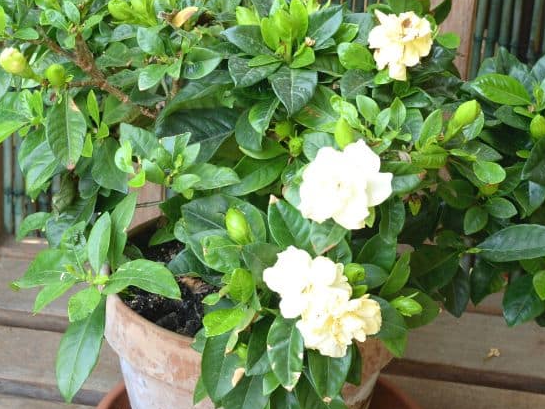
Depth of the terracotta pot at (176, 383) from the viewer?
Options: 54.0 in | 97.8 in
54.0 in
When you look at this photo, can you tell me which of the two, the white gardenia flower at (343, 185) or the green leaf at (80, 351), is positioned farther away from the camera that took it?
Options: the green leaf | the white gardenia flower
the green leaf
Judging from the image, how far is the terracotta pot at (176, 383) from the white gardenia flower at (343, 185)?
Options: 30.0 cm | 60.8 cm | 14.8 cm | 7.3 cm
30.0 cm
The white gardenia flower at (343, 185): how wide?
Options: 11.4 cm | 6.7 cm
6.7 cm
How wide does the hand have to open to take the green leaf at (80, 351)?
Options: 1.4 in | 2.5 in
1.4 in
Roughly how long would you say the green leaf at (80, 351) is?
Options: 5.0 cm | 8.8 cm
8.8 cm
